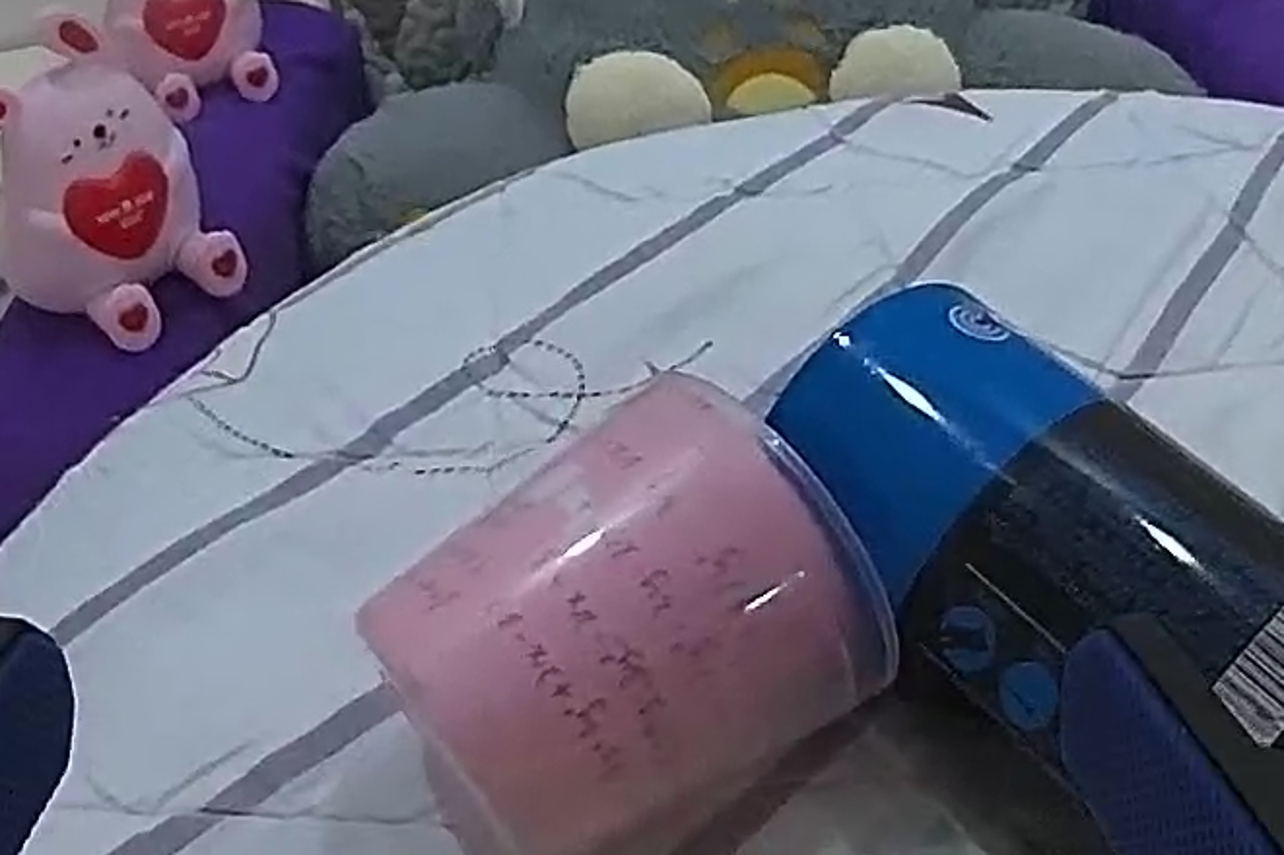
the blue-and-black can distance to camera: 17.2 cm
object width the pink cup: 7.0 cm
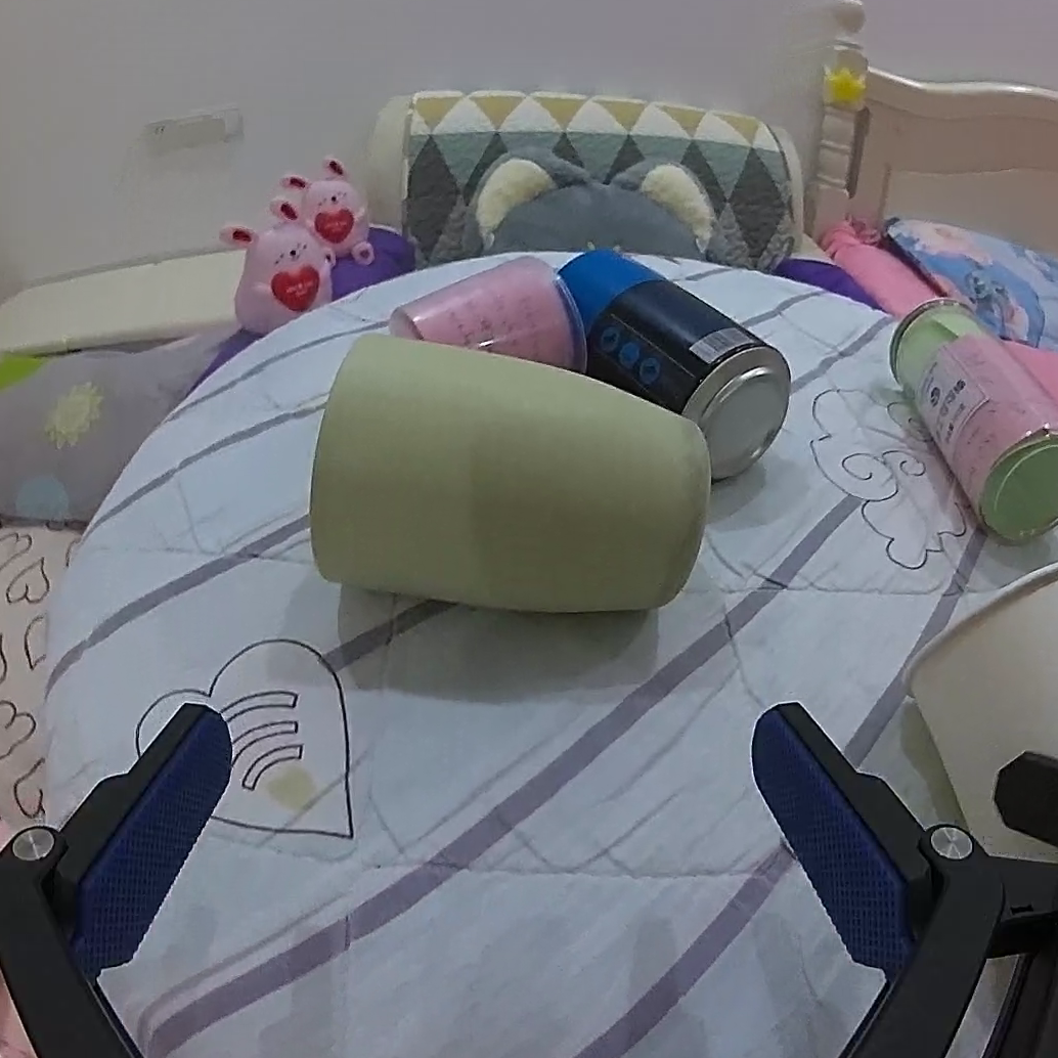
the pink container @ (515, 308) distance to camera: 25.2 cm
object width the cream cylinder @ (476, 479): 7.0 cm
